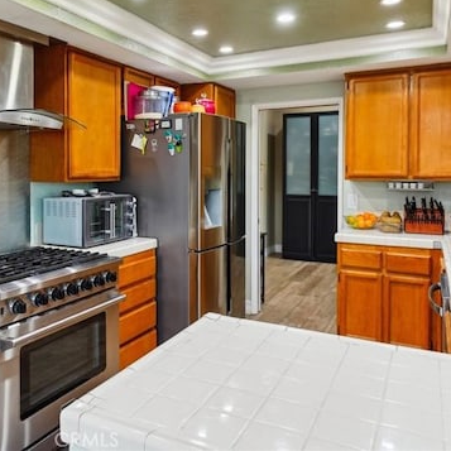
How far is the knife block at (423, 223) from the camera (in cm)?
363.5
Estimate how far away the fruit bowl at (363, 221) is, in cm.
385.7
